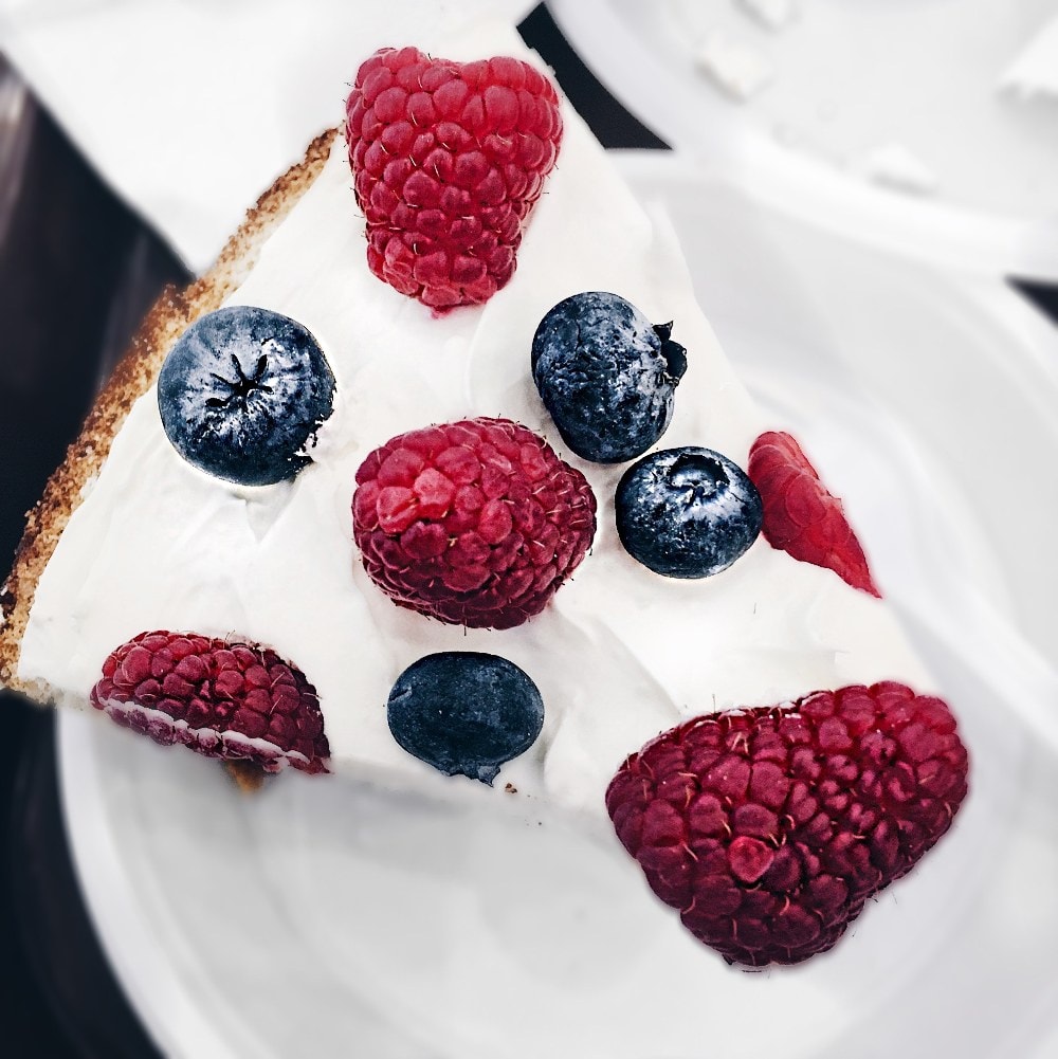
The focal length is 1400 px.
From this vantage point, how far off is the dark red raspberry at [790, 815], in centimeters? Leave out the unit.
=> 10.9
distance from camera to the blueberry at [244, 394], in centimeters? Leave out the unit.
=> 10.9
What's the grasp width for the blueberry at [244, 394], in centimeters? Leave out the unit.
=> 1.4
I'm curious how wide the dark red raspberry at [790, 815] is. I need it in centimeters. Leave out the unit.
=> 1.9
